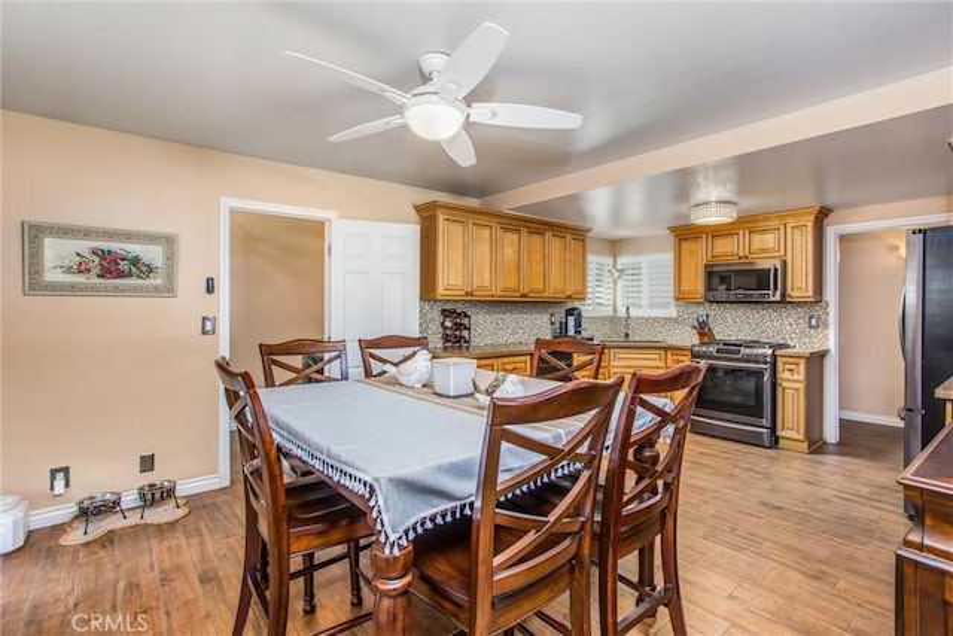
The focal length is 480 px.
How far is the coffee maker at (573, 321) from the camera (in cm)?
562.5
